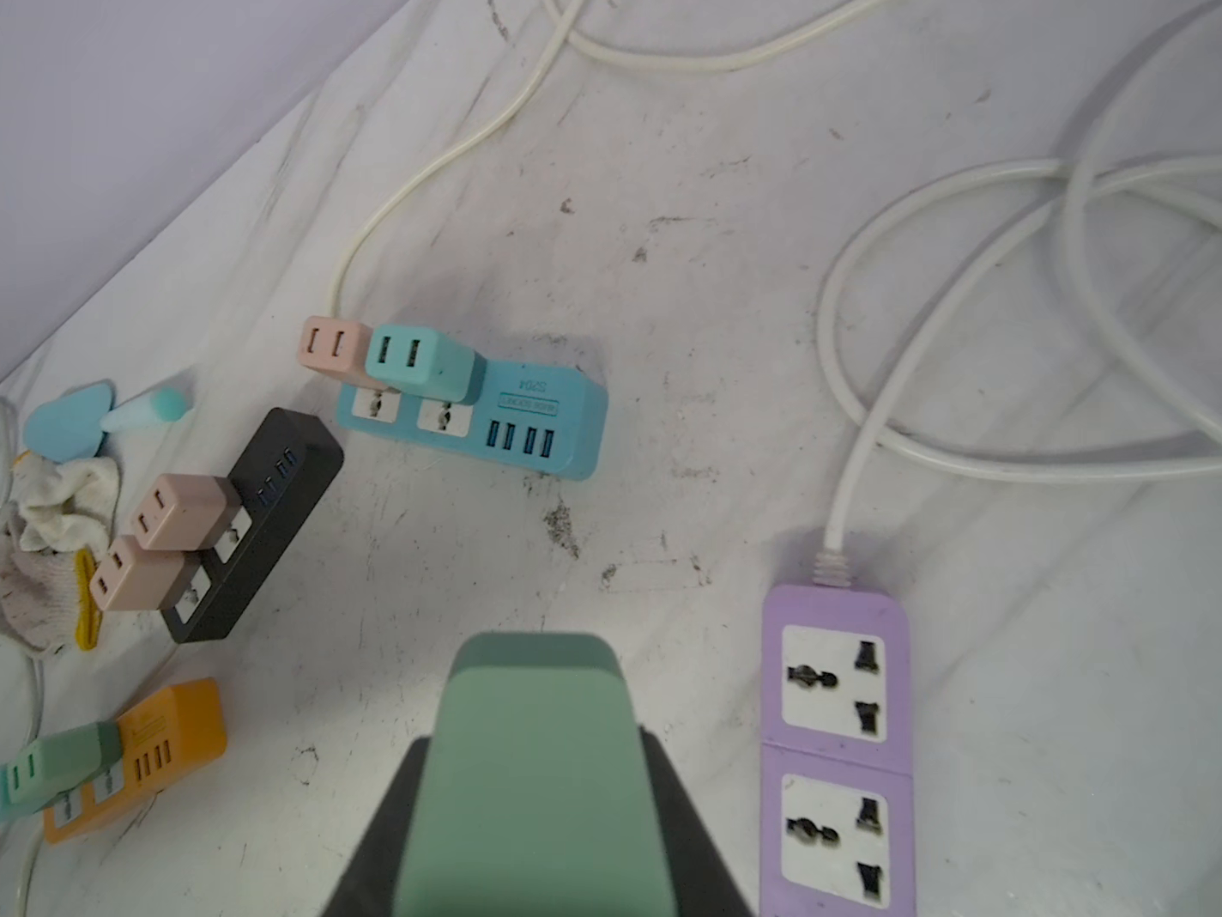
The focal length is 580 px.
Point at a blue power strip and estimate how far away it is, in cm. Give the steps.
Location: (529, 419)
Edges: (462, 453), (482, 367)
Apparent size = sqrt((482 - 462)^2 + (453 - 367)^2) = 88 px
Physical size: about 4.4 cm
Distance from the camera = focal length * physical size / apparent size = 580 * 4.4 / 88 = 29.0 cm
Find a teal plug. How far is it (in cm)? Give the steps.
Location: (414, 358)
Edges: (368, 349), (474, 374)
Apparent size = sqrt((474 - 368)^2 + (374 - 349)^2) = 109 px
Physical size: about 5.2 cm
Distance from the camera = focal length * physical size / apparent size = 580 * 5.2 / 109 = 27.7 cm
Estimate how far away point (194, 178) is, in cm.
53.3
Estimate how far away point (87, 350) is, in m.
0.55
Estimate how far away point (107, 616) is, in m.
0.47
